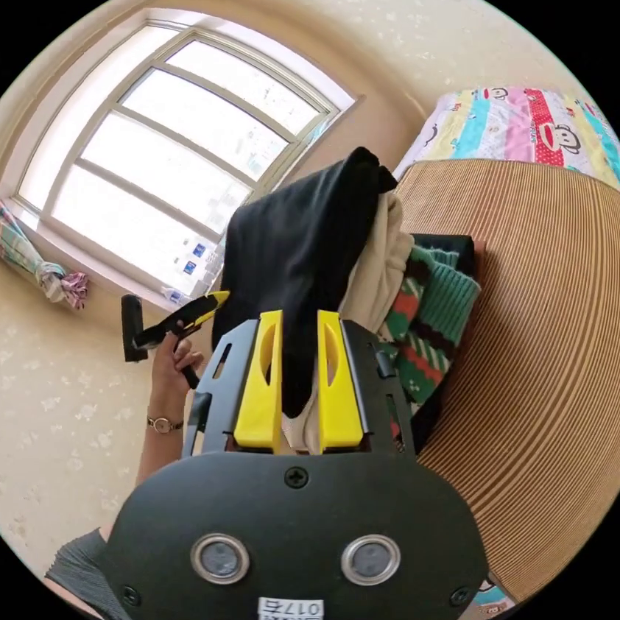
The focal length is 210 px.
How far off is the surface at (x=148, y=306) from whoever took this picture in m? 0.976 metres
Which object, the surface at (x=216, y=237) or the surface at (x=365, y=366), has more distance to the camera? the surface at (x=216, y=237)
Distance of the surface at (x=213, y=205) from the lens in m? 1.044 metres
Of the surface at (x=261, y=135) and the surface at (x=342, y=412), which has the smaller depth? the surface at (x=342, y=412)
What's the camera depth reading for the surface at (x=437, y=351) in m? 0.218 metres
distance from the surface at (x=365, y=366) to the surface at (x=213, y=205) in m? 1.289 metres
